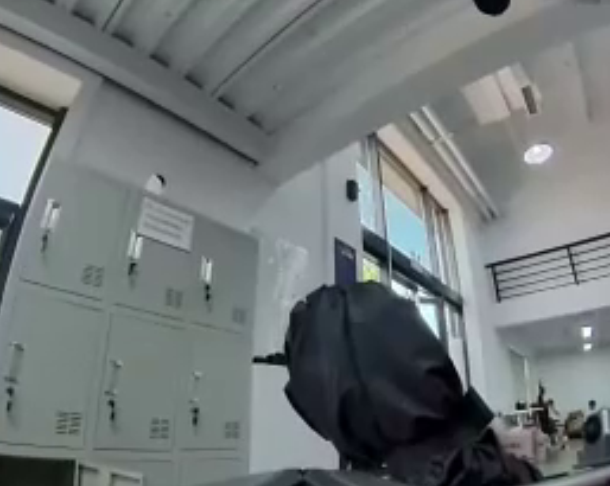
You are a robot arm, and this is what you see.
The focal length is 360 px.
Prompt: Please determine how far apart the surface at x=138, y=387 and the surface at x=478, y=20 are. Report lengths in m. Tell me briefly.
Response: 2.17 meters

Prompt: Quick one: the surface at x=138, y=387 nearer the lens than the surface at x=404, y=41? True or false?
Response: True.

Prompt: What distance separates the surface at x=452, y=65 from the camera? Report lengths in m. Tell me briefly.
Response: Looks like 1.70 meters.

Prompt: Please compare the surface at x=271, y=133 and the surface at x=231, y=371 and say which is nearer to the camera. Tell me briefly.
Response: the surface at x=231, y=371

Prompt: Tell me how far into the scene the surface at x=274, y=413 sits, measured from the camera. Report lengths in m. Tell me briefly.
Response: About 1.79 meters from the camera.

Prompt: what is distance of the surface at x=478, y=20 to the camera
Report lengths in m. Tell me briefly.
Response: About 1.59 meters from the camera.

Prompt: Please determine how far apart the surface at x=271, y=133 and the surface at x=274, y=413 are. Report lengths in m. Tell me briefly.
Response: Best guess: 1.85 meters.

